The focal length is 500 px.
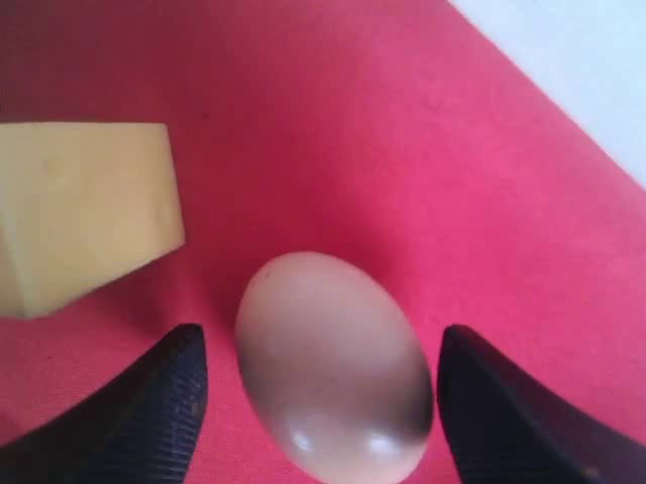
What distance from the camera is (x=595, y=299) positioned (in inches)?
5.13

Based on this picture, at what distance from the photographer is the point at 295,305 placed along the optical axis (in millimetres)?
103

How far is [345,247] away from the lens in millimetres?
128

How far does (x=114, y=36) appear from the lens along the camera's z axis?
0.115 meters

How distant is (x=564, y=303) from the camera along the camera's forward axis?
0.130m

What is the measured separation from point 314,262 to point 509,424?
5.0 centimetres

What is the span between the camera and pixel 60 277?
0.294 feet

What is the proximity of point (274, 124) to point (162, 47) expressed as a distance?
0.031 meters

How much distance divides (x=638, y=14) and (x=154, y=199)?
13.4cm

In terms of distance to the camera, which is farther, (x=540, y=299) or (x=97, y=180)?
(x=540, y=299)

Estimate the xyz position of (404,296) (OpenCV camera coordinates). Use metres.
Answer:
(0.022, 0.020, 0.130)

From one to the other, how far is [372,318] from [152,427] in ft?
0.153

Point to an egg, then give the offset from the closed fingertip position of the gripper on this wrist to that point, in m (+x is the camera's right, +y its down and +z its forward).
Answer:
[333, 364], offset (0.001, -0.005, -0.020)

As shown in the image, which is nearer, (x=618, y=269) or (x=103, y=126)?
(x=103, y=126)

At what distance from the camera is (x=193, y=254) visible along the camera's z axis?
0.127 m

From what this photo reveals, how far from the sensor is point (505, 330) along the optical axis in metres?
0.131

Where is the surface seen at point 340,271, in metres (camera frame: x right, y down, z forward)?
(0.004, 0.011, 0.111)
